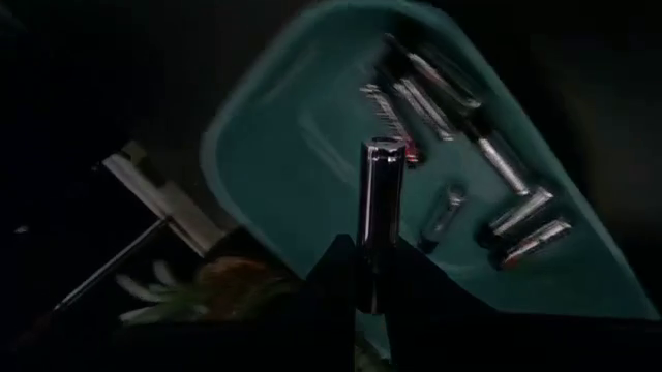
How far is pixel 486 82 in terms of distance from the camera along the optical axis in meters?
0.129

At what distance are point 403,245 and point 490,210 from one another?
0.296 feet

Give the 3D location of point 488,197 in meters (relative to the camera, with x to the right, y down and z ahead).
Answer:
(0.072, 0.005, 0.157)

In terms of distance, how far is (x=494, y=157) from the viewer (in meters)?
0.143

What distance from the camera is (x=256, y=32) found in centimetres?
15.8

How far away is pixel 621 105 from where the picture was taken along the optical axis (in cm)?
11.7

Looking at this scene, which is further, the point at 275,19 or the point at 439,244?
the point at 439,244

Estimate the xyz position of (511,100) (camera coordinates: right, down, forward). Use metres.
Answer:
(0.067, -0.033, 0.126)

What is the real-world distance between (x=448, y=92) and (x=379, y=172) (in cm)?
8.1

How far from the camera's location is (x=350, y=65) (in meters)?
0.150

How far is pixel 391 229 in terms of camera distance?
0.081 metres

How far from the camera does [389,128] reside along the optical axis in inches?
6.28

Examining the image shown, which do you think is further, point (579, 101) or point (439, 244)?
point (439, 244)

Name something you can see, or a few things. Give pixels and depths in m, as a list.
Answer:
- dark battery (380,196): 0.078 m

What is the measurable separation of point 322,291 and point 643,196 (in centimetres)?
14.2

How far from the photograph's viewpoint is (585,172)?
0.135 metres
